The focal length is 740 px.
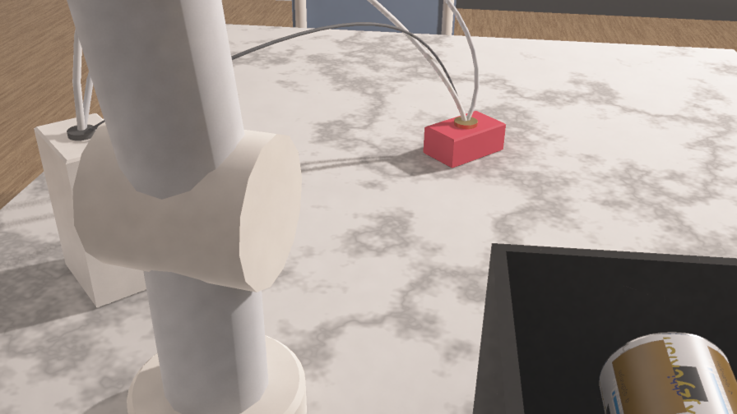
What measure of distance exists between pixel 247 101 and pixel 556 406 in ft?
2.325

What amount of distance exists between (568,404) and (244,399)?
20.7 centimetres

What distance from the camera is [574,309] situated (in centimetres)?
42.6

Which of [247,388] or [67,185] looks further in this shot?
[67,185]

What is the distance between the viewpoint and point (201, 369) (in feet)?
1.505

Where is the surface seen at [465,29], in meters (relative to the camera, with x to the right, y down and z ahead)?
(0.114, -0.208, 0.866)

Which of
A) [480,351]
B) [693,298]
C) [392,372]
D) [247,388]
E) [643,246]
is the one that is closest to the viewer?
[693,298]

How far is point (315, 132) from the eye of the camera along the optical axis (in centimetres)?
95.9

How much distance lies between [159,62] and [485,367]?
0.234 m

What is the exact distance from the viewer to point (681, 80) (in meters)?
1.141

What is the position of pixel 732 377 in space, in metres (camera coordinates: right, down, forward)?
(0.179, 0.084, 0.363)

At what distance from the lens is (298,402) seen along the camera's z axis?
498 mm

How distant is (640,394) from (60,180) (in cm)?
46.5

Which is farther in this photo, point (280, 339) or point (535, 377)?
point (280, 339)

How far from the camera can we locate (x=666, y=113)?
1.027 meters

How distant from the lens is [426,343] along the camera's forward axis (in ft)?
1.971

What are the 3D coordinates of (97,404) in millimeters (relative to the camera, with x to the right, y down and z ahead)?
(-197, 144, 538)

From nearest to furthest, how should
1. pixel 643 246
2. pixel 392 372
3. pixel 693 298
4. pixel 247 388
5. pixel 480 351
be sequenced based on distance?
1. pixel 693 298
2. pixel 480 351
3. pixel 247 388
4. pixel 392 372
5. pixel 643 246

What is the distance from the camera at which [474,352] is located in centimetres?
59.2

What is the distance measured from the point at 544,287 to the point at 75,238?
0.400 meters

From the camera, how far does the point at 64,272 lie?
68.2cm

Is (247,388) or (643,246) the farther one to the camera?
(643,246)

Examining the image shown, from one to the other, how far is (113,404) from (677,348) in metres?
0.387
